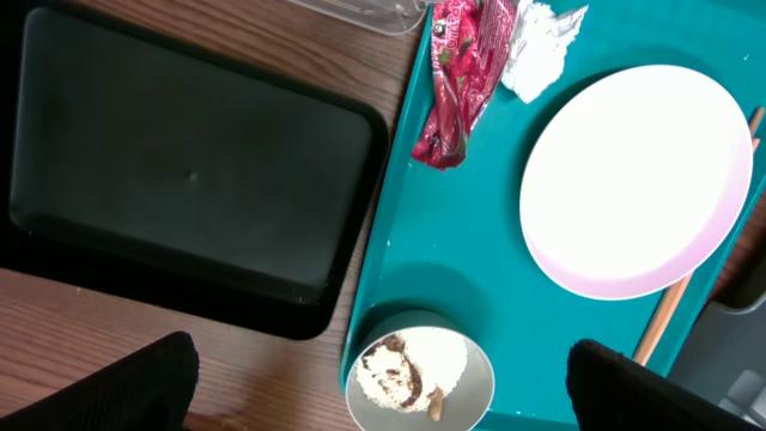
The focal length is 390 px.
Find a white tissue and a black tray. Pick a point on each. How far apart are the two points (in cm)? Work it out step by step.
White tissue: pixel (543, 34), depth ≈ 24.9 cm
Black tray: pixel (193, 167), depth ≈ 29.6 cm
Offset in the image plane ≈ 26.1 cm
Depth offset = 29.6 − 24.9 = 4.7 cm
Total distance = √(offset in the image plane² + depth offset²) = √(26.1² + 4.7²) = 26.5 cm
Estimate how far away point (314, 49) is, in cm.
27.9
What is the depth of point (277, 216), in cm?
31.1
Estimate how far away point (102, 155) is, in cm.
28.9
